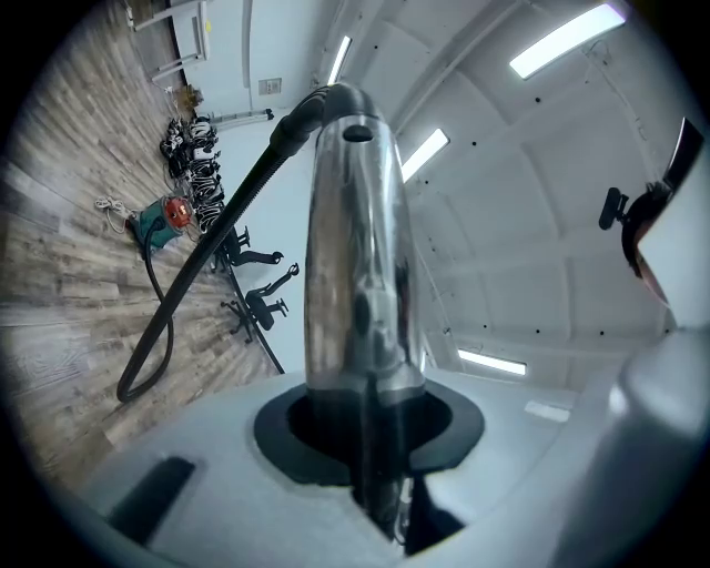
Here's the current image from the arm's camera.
(1) How much farther into the scene does point <505, 347> lie than the chrome tube @ <352, 277> (m)? Roughly is fine. Just the number.
Solution: 2.6
(2) At what distance from the camera does point <214, 314> appear (m)? Roughly is fine. Just the number.
Solution: 1.5
(3) Quick one: point <483, 306> nearer the lens than point <226, 296>? (yes/no)
Solution: no
(4) Could you figure out which of point <479, 324> and point <509, 264> is farther away?
Solution: point <479, 324>
(5) is the camera less than 6 meters away from point <255, 227>
(yes/no)
Solution: yes
(6) If you stretched a string from the chrome tube @ <352, 277> straight to point <505, 347>, how long would it be (m)? Roughly is fine. Just the number.
Solution: 4.1
